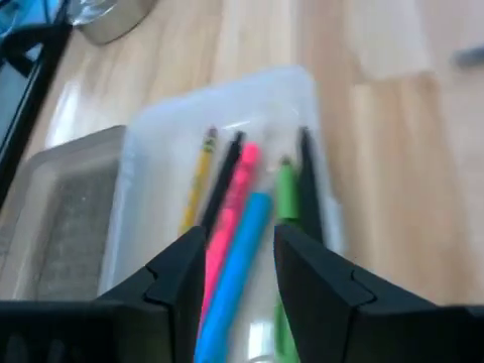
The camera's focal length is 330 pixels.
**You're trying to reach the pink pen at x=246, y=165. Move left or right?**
Aligning the TCP with the pink pen at x=246, y=165 requires a shift to the right.

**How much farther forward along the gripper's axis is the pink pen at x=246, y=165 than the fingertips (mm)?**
The approach depth from the fingertips to the pink pen at x=246, y=165 is about 107 millimeters.

